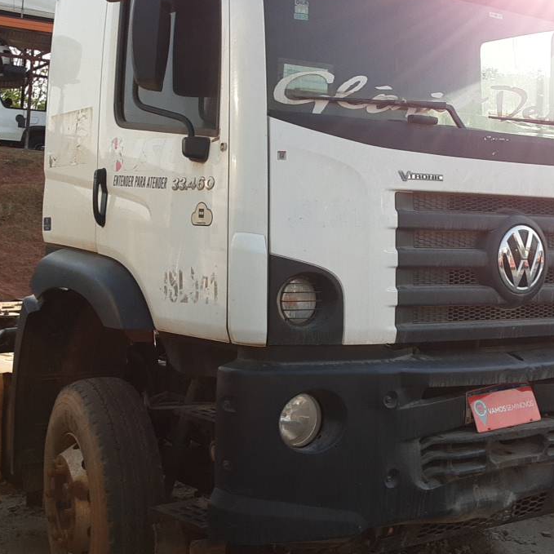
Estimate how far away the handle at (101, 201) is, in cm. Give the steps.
Endpoints: (100, 167), (100, 227)
Real size ≈ 26.4 cm
Apparent size = 227 − 167 = 60 px
Focal length ≈ 950 px
Distance = focal length × real size ÷ apparent size = 950 × 26.4 ÷ 60 = 418.0 cm
